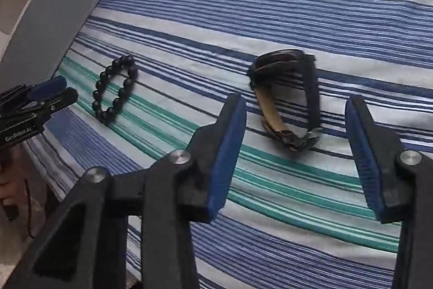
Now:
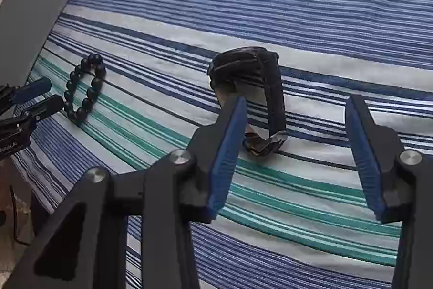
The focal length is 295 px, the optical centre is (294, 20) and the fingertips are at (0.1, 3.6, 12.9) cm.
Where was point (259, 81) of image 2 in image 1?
[297, 83]
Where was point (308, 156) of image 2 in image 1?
[341, 153]
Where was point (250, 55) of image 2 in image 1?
[289, 57]
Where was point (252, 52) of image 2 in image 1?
[291, 55]
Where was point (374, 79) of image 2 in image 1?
[403, 80]
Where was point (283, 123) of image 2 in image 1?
[318, 122]
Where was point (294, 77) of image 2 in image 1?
[329, 78]
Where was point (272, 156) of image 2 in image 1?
[306, 153]
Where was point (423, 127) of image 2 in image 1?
out of view
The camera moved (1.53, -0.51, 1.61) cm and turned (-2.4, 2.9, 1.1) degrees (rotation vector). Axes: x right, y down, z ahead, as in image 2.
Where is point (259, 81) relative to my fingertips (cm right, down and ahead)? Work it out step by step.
In image 1: (297, 83)
Lens distortion: small
Corrected for the turn = (297, 83) rotated by (2.4, -2.9, -1.1) degrees = (283, 70)
Disparity in x = 283 - 259 = 24 px
Pixels from centre = 283 - 294 = -11 px
Depth = (focal length · move right - pixels from centre · move ahead) / disparity = (295 · 1.53 - (-11) · 1.61) / 24 = (451.35 - (-17.71)) / 24 = 469.06 / 24 = 19.5 cm
Right of the camera = (x - centre x) · depth / focal length = (259 - 294) · 19.5 / 295 = -2.3 cm
Down from the camera = (y - centre y) · depth / focal length = (81 - 20) · 19.5 / 295 = 4.0 cm
Offset = (right, down, depth) - fingertips = (-2.3, 4.0, 19.5) - (0.1, 3.6, 12.9) = (-2.4, 0.4, 6.6) cm
Would the fingertips close on that exact spot? no
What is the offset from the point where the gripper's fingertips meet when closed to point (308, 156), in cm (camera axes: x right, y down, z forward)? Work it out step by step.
In image 1: (341, 153)
Lens distortion: too large to triangulate
Depth ≈ 17.5 cm
Right of the camera ≈ 0.9 cm
Down from the camera ≈ 8.8 cm
Offset = (right, down, depth) - fingertips = (0.9, 8.8, 17.5) - (0.1, 3.6, 12.9) = (0.8, 5.2, 4.6) cm
Would the fingertips close on that exact spot? no
